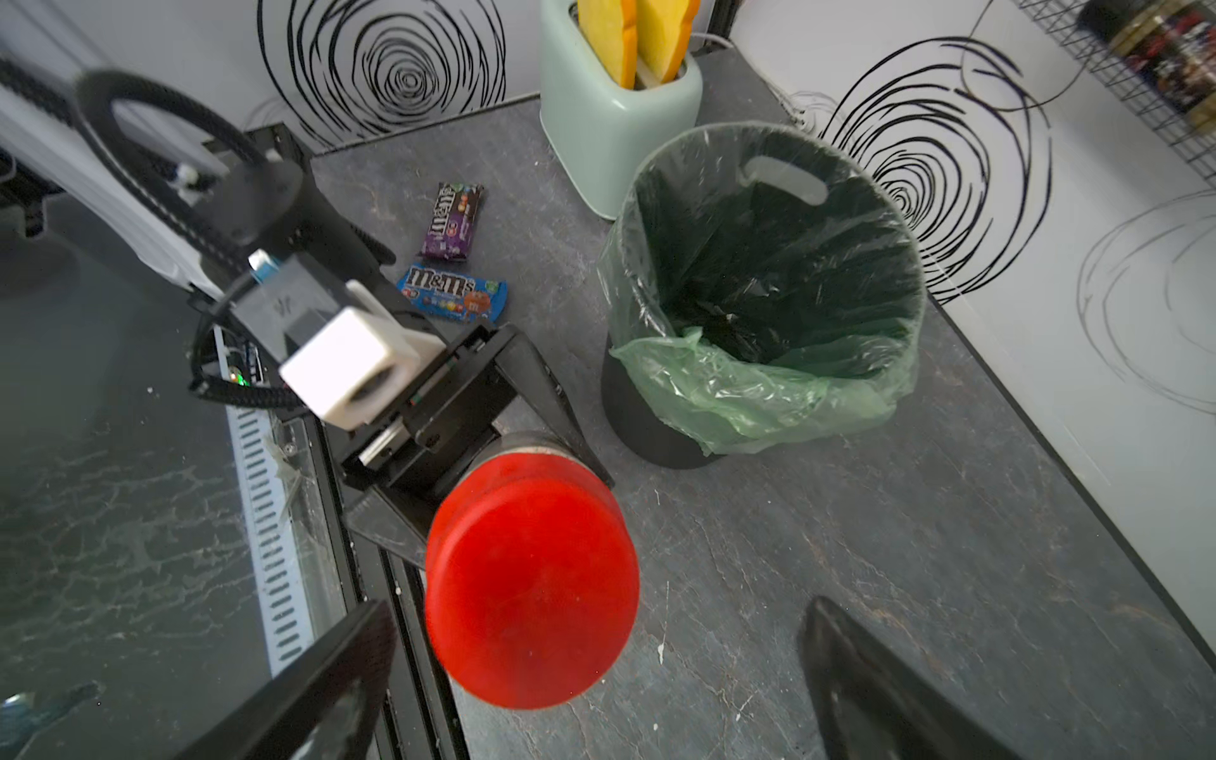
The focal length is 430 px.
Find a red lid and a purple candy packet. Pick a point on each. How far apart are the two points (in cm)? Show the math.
Red lid: pixel (529, 547), depth ≈ 12.3 cm
Purple candy packet: pixel (449, 235), depth ≈ 53.3 cm
Offset in the image plane ≈ 26.8 cm
Depth offset = 53.3 - 12.3 = 41.0 cm
Straight-line distance = sqrt(offset in the image plane^2 + depth offset^2) = sqrt(26.8^2 + 41.0^2) = 49.0 cm
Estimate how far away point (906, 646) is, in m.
0.424
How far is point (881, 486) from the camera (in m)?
0.479
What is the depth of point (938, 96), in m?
0.528
